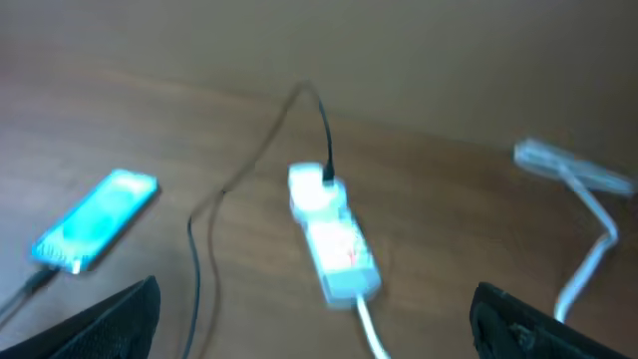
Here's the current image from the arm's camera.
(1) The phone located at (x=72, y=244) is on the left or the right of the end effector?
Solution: Left
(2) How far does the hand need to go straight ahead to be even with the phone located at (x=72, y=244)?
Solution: Around 21.8 centimetres
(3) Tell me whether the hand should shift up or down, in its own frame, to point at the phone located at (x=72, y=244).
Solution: Down
